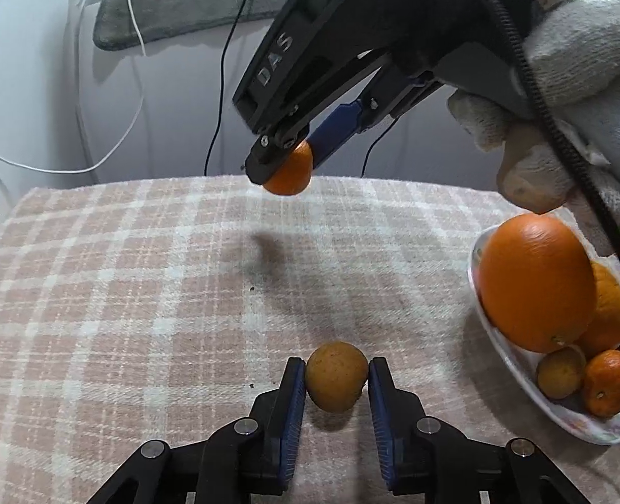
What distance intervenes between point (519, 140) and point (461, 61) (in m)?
0.033

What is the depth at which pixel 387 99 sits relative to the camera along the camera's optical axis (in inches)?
6.03

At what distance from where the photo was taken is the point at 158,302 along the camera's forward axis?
0.159 m

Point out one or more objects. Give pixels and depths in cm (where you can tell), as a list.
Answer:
- bright orange tangerine [289, 173]: 17.5 cm
- white plate [506, 356]: 11.7 cm
- counter [90, 305]: 15.0 cm
- white knitted glove [613, 71]
- small dull-orange mandarin [336, 377]: 11.5 cm

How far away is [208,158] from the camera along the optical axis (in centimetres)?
43.5

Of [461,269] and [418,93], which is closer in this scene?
[418,93]

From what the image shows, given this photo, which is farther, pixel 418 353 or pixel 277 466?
pixel 418 353

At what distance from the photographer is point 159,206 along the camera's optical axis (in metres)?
0.221

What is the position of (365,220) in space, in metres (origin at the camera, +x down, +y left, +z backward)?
(-0.025, -0.043, -0.238)

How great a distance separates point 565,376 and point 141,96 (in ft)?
1.675

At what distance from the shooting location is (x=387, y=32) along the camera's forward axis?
0.079 meters

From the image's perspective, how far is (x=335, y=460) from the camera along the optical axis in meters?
0.109

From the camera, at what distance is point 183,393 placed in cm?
12.4

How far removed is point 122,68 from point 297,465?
46.6 centimetres

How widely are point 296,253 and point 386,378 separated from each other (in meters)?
0.114

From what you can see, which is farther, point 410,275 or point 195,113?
point 195,113

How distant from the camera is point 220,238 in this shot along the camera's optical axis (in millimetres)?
201

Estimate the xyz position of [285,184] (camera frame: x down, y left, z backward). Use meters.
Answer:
(-0.039, 0.015, -0.178)
